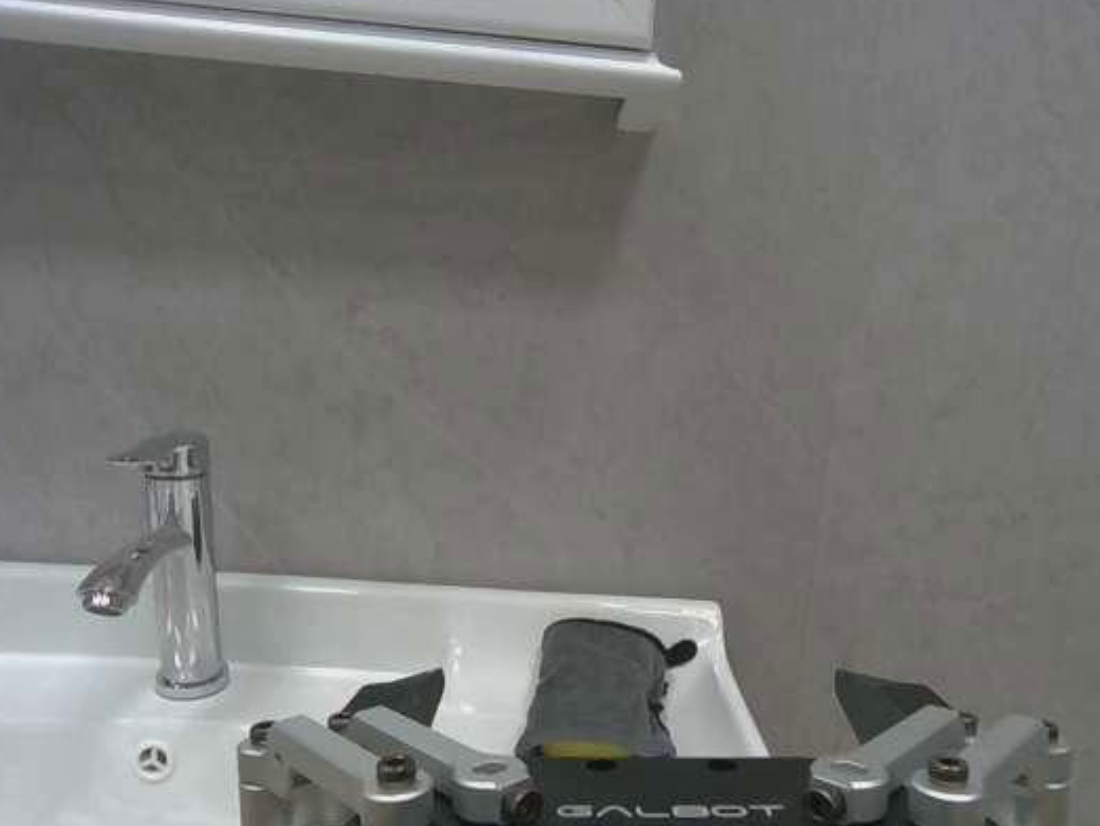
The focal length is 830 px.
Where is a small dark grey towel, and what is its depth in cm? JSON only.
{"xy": [603, 669], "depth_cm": 57.4}
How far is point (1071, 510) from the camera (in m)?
0.703
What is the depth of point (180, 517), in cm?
56.5
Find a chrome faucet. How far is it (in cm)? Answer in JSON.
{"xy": [173, 553], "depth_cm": 56.7}
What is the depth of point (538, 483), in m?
0.670
